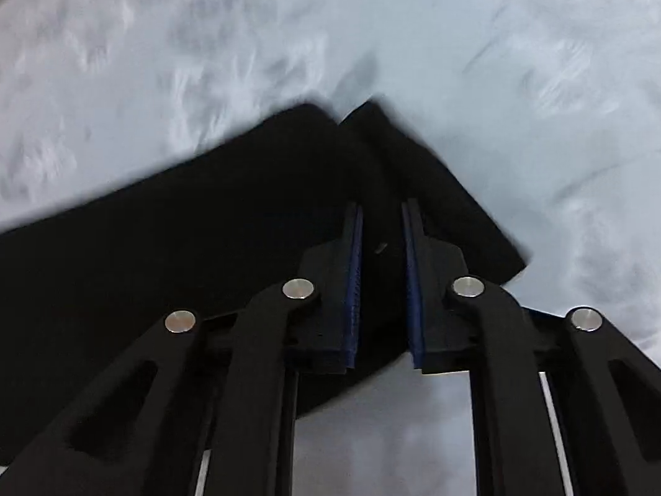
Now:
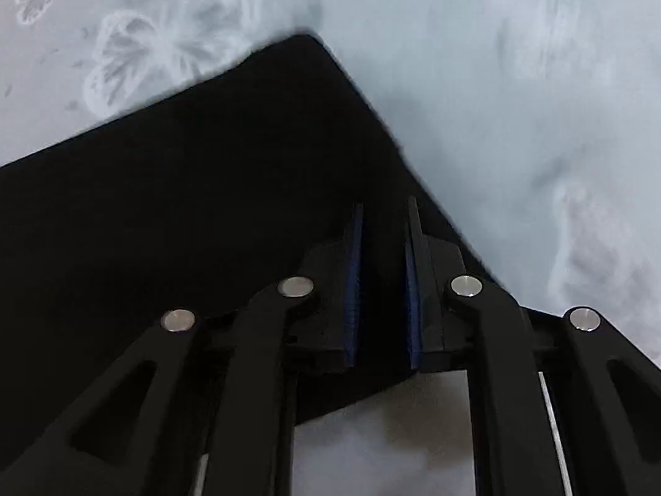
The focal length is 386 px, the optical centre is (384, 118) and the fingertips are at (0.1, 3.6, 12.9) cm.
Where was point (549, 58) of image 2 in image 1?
[566, 97]
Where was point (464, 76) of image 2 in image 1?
[497, 116]
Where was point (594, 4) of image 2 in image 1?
[604, 45]
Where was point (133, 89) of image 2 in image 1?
[218, 132]
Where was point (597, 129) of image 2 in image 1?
[604, 155]
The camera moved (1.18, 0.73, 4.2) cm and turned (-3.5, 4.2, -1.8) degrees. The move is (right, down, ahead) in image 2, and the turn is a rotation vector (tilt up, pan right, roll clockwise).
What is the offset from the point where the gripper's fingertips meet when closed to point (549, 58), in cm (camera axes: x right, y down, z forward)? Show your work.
Match in image 1: (566, 97)
Lens distortion: too large to triangulate
Depth by eye: about 17.0 cm
Right of the camera: about 7.8 cm
Down from the camera: about -2.8 cm
Offset = (right, down, depth) - fingertips = (7.8, -2.8, 17.0) - (0.1, 3.6, 12.9) = (7.7, -6.4, 4.1) cm
If I closed now, would that point be between the fingertips? no
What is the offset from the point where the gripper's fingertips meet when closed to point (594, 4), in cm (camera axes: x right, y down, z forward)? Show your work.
Match in image 1: (604, 45)
Lens distortion: too large to triangulate
Depth by eye: about 20.1 cm
Right of the camera: about 12.6 cm
Down from the camera: about -6.8 cm
Offset = (right, down, depth) - fingertips = (12.6, -6.8, 20.1) - (0.1, 3.6, 12.9) = (12.5, -10.4, 7.2) cm
If I closed now, would that point be between the fingertips? no
